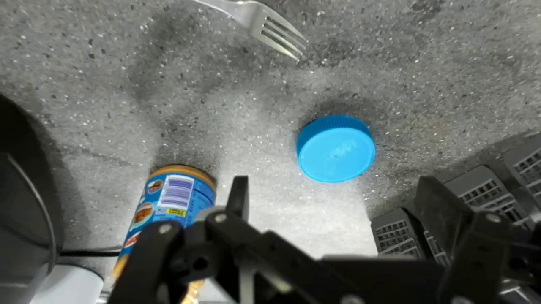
Before I do anything, I need to know how wide the blue lid near (x=335, y=142) is.
a: 67 millimetres b: 21 millimetres c: 37 millimetres
Answer: a
